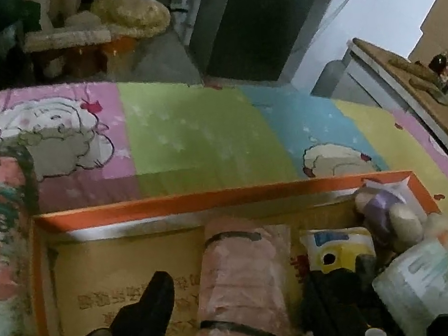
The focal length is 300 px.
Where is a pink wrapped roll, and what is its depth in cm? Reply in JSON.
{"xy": [241, 327], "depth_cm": 11.3}
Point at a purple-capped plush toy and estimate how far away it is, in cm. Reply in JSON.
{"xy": [390, 208], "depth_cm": 19.0}
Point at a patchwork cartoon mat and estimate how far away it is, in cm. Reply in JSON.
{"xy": [190, 132], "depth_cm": 24.0}
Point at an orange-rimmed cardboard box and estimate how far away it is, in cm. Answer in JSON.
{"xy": [165, 203], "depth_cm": 15.0}
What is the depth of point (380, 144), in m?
0.337
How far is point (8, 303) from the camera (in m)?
0.077
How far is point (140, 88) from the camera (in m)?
0.259
